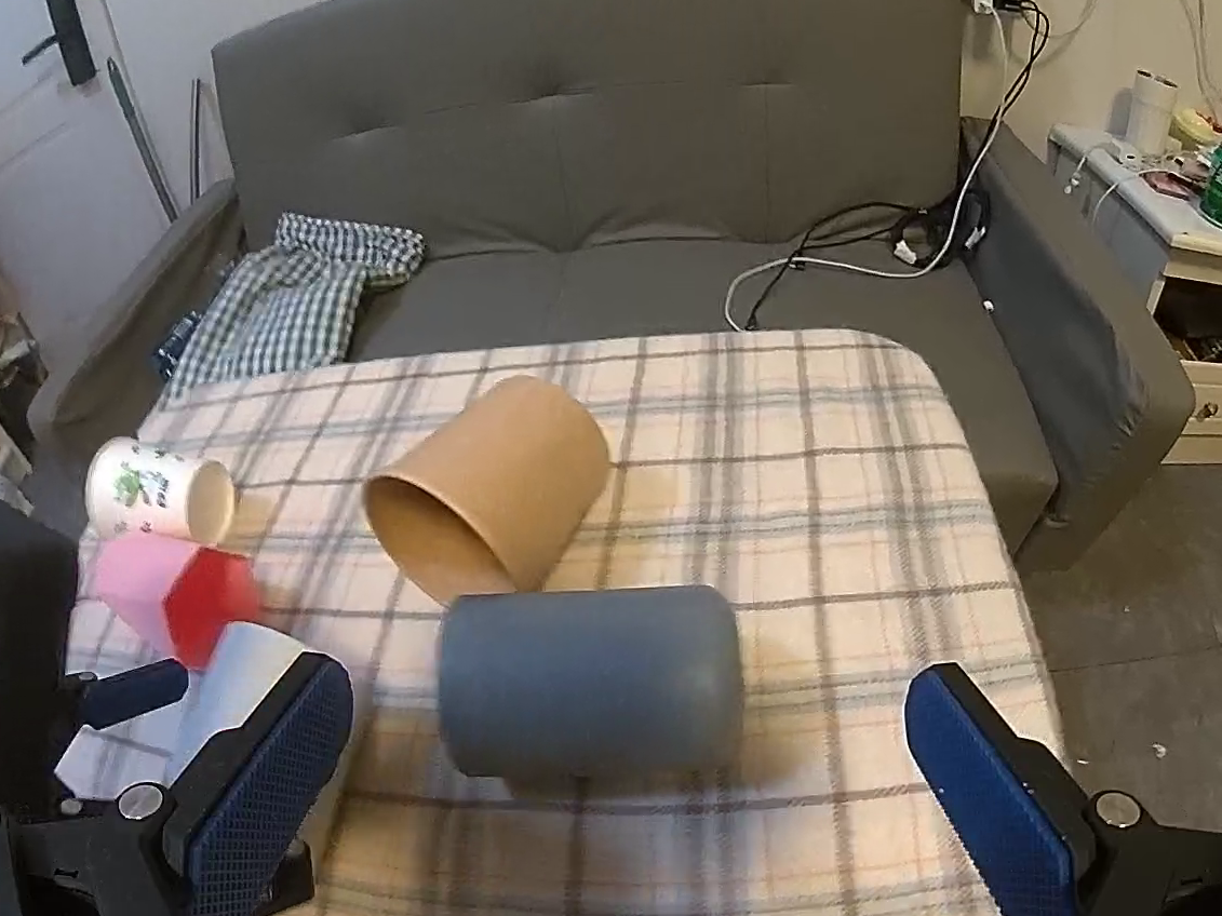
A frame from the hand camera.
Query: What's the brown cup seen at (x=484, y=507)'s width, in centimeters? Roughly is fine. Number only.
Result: 8
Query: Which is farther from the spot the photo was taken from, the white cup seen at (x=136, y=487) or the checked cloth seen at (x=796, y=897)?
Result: white cup
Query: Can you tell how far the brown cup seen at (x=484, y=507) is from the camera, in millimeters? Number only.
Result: 247
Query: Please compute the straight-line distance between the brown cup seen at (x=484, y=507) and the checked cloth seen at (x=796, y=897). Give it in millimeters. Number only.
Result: 188
